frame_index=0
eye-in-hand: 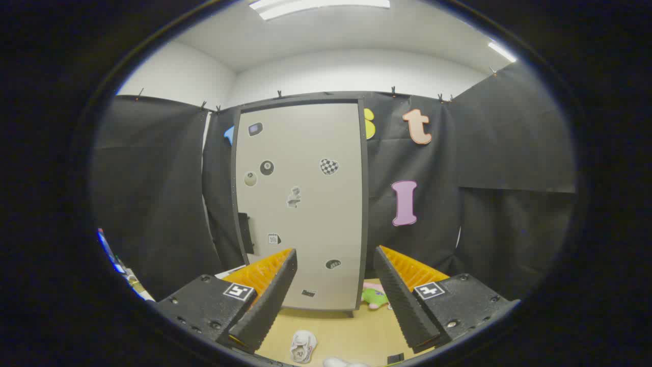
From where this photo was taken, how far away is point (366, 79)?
99.1 centimetres
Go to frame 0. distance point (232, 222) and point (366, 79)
152.5 centimetres
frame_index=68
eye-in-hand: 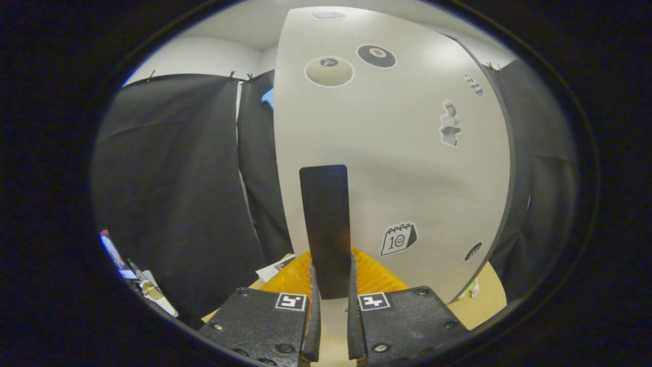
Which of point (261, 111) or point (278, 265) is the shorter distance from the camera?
point (278, 265)
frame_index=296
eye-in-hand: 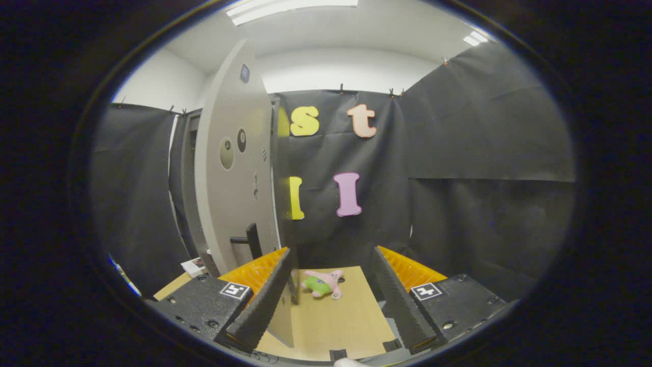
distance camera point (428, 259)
85.2 centimetres
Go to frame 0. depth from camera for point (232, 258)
90.2 centimetres
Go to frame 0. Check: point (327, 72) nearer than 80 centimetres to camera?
no
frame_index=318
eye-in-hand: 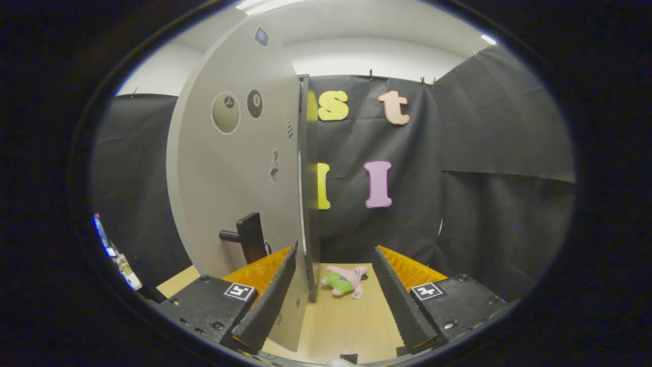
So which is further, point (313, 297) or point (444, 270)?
point (444, 270)
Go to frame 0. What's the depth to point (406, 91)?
94.1 centimetres
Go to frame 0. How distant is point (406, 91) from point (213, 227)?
183.1 centimetres
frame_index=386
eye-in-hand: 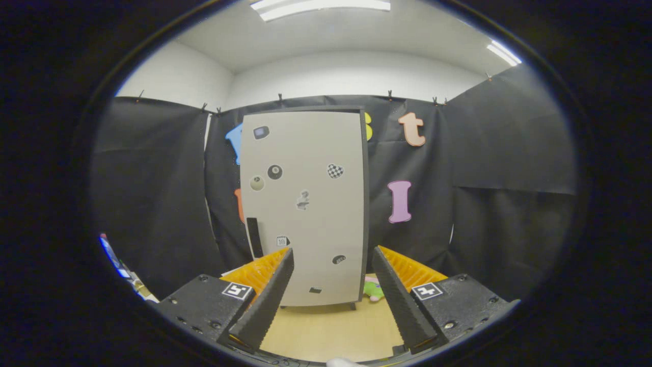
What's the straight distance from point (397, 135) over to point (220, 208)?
129.1 centimetres
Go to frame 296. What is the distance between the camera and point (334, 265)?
114.6 centimetres
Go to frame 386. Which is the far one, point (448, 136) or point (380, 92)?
point (380, 92)
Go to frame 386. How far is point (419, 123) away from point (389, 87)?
46.6 centimetres
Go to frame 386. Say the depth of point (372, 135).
94.6 centimetres
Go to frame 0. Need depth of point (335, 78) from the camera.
103.5 centimetres
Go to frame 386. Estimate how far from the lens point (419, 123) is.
92.6 centimetres
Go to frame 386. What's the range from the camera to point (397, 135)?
95.2 centimetres
